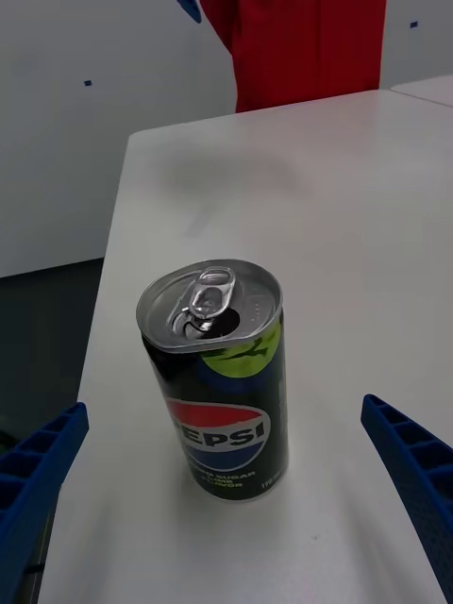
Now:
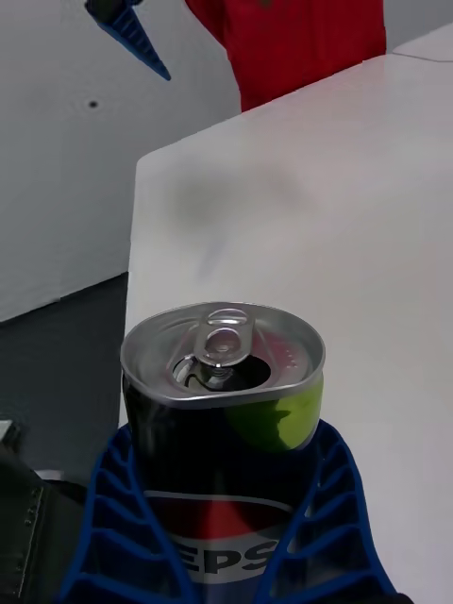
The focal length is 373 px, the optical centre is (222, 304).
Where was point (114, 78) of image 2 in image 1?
[115, 63]
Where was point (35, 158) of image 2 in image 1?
[15, 122]
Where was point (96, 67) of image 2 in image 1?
[99, 47]
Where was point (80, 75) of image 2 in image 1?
[80, 51]
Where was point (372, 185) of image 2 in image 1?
[369, 181]
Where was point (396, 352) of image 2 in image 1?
[393, 312]
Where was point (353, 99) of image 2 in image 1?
[351, 117]
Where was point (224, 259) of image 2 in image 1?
[217, 221]
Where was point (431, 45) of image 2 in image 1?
[423, 90]
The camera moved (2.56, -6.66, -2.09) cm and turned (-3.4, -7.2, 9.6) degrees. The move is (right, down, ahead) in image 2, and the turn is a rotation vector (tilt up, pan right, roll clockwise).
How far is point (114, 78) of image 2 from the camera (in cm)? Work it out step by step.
Match in image 1: (115, 63)
Lens distortion: too large to triangulate
Depth ≈ 143.3 cm
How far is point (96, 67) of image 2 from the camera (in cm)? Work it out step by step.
Match in image 1: (99, 47)
Lens distortion: too large to triangulate
Depth ≈ 140.1 cm
